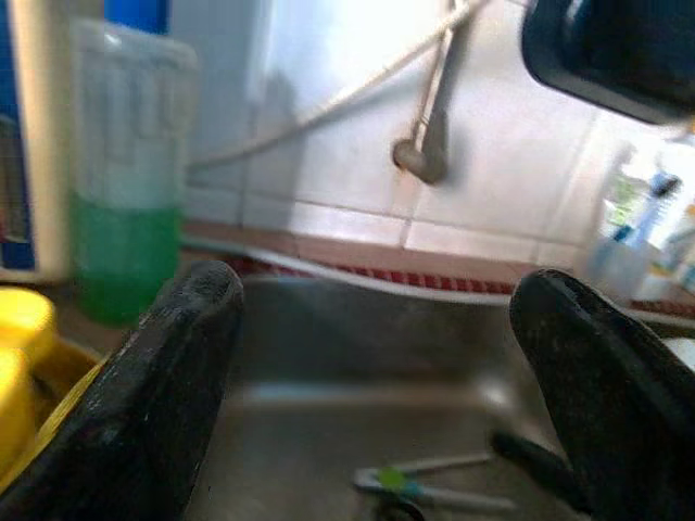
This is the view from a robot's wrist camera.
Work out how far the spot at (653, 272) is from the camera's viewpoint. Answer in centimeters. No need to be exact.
53
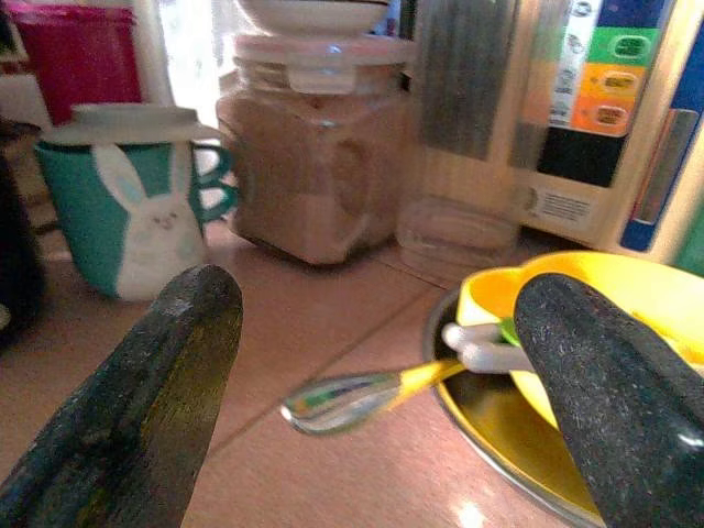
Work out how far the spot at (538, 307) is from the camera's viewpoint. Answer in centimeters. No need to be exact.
9
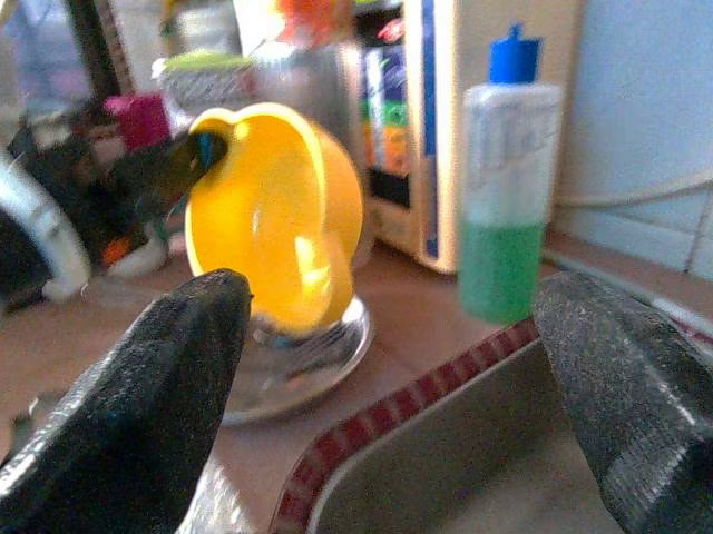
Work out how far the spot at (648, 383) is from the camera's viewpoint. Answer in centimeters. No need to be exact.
6
